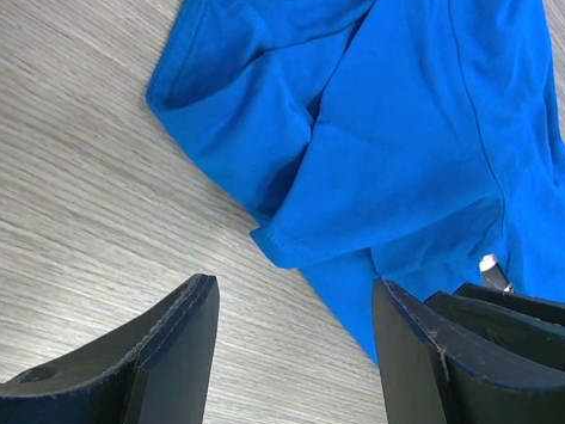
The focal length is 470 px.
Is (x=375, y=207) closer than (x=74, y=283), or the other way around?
(x=74, y=283)

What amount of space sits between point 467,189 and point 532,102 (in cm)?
9.5

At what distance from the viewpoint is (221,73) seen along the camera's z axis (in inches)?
8.48

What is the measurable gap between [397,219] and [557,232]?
0.19 m

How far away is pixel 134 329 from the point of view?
3.84 inches

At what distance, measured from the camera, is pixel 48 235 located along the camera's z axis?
0.20 m

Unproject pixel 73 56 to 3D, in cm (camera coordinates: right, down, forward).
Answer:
(-8.6, -6.4, 19.8)

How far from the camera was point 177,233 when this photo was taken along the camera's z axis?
0.23 m

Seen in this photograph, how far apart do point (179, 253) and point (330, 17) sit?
0.14 metres

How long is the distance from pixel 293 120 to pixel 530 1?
0.19 meters

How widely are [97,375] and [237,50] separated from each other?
17.4cm

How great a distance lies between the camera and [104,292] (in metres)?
0.22

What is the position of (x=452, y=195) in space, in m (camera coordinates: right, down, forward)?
(0.101, -0.010, 0.274)

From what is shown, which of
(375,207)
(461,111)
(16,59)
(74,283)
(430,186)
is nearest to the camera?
(16,59)

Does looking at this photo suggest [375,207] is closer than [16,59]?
No

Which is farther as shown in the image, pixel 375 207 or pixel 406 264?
pixel 406 264

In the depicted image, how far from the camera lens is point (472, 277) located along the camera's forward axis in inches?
12.77

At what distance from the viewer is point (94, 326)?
0.22m

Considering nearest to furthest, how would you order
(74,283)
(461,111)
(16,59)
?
(16,59), (74,283), (461,111)

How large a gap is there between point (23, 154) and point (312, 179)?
0.12 metres

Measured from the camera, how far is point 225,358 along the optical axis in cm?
25.6

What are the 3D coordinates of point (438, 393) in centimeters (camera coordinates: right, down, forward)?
(2.7, 3.1, 7.7)

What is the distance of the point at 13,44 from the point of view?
0.19 meters
